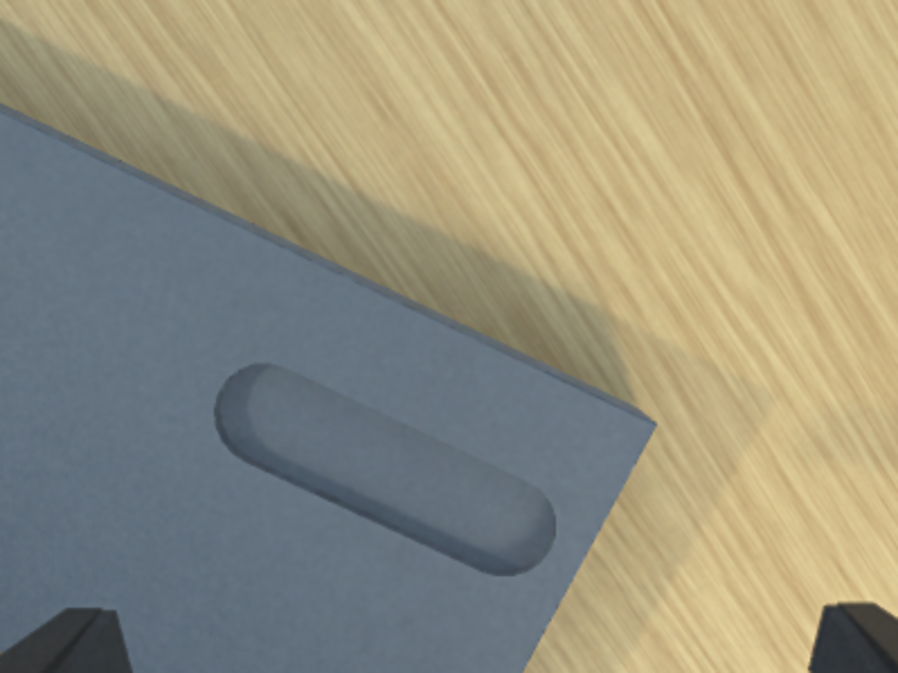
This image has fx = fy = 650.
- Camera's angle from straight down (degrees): 6°
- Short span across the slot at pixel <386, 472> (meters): 0.02 metres
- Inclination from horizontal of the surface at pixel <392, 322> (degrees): 0°
